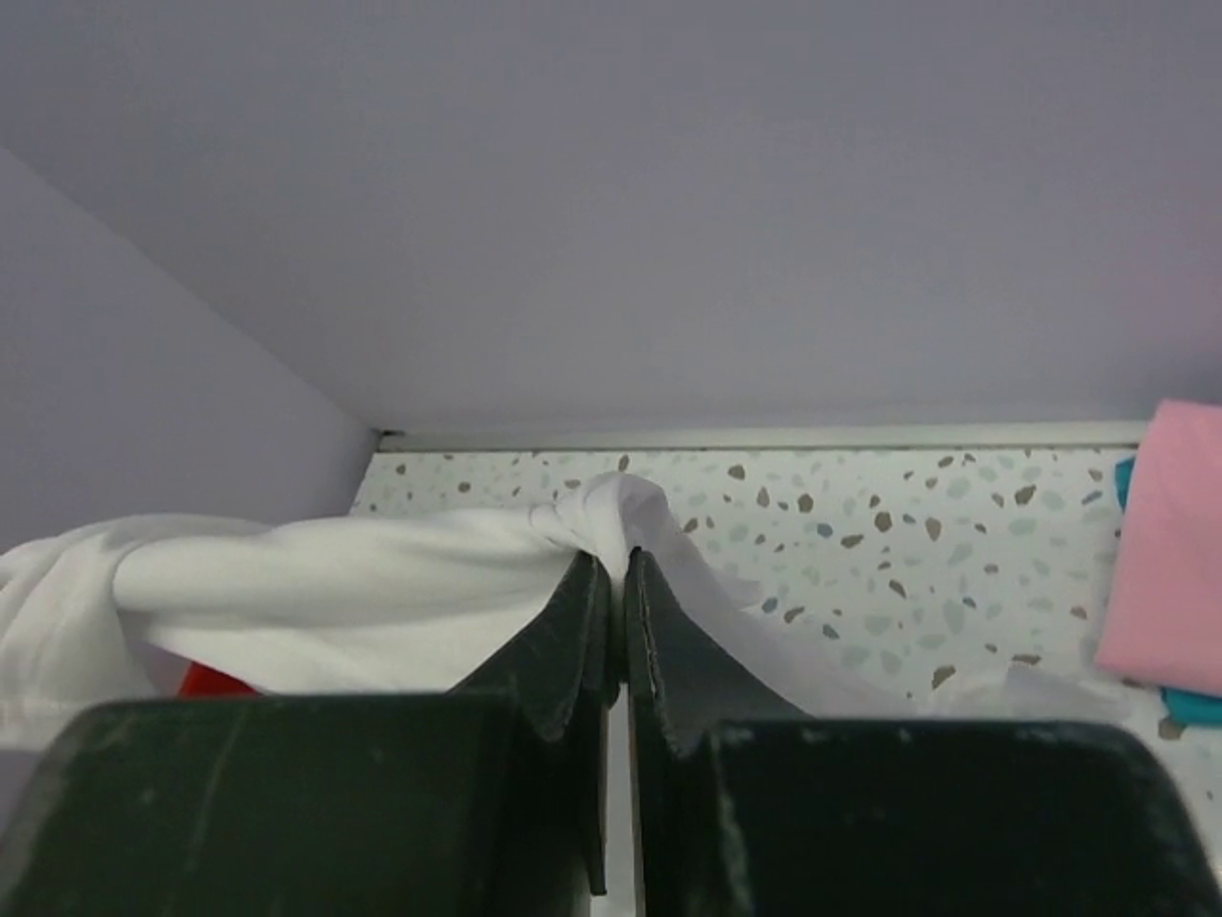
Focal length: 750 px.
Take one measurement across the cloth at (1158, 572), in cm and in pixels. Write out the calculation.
Actual size ~ 19.2 cm
Endpoints: (1158, 411), (1158, 682)
Size in pixels = 682 - 411 = 271 px
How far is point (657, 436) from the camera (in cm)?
79.1
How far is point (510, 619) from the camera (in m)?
0.175
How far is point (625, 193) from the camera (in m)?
0.518
